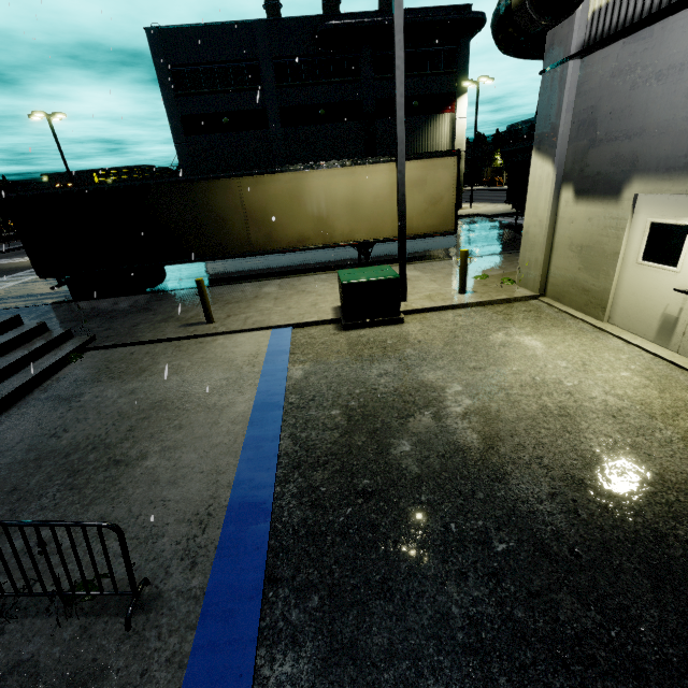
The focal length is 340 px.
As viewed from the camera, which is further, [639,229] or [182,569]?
[639,229]

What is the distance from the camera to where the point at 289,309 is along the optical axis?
31.7ft

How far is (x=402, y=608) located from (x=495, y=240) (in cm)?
1843

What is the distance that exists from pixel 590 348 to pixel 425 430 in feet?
13.1

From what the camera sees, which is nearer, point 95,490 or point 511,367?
point 95,490

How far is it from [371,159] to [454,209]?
352cm

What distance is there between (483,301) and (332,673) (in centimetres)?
815

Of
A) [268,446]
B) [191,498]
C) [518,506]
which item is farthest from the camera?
[268,446]

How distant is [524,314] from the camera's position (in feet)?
26.7

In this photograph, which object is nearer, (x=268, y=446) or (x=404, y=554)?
(x=404, y=554)

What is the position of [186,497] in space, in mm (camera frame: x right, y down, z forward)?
(-1819, 1769, 3973)

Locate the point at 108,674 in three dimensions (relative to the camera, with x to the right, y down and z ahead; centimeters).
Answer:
(-172, 241, 251)

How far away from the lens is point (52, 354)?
7770 millimetres

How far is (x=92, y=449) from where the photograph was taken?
16.1ft

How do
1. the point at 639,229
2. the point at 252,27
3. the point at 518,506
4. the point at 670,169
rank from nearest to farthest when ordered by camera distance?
the point at 518,506
the point at 670,169
the point at 639,229
the point at 252,27

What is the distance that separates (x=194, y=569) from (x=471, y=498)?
2825 mm

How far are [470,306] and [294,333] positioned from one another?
456 cm

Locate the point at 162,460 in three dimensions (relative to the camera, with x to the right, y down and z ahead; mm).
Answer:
(-2409, 1551, 4574)

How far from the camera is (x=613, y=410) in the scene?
475 cm

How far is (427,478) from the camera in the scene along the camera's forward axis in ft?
13.0

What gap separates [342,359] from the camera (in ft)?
22.5

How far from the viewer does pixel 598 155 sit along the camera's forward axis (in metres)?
6.83

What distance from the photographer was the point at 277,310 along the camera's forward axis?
966 cm
